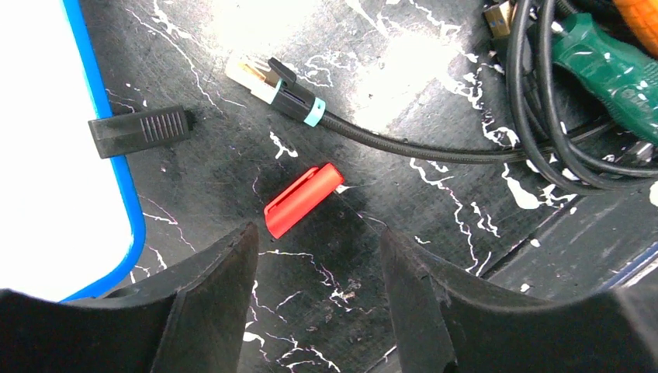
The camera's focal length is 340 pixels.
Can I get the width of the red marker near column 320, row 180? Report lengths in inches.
Approximately 0.6 in.
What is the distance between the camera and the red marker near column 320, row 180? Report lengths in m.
That's 0.148 m.
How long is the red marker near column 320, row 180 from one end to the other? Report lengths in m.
Maybe 0.040 m.
